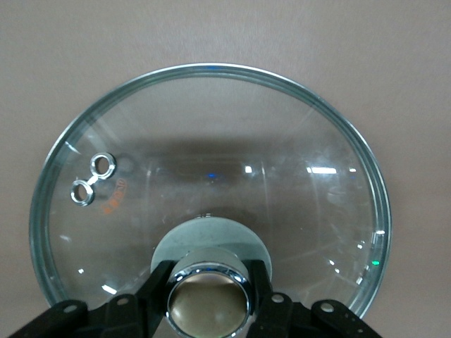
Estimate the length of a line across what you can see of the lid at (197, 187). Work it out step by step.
Actual size ≈ 23.1 cm
Endpoints: (37, 183), (385, 192)
Apparent size = √((385 - 37)² + (192 - 183)²) = 348 px
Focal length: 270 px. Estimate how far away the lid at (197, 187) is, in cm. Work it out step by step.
Depth = focal length × actual size / apparent size = 270 × 23.1 / 348 = 17.9 cm
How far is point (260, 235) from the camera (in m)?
0.19
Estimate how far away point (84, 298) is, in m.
0.20
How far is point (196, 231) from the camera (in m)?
0.15
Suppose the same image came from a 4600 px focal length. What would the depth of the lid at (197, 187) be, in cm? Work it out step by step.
Depth = focal length × actual size / apparent size = 4600 × 23.1 / 348 = 305.3 cm
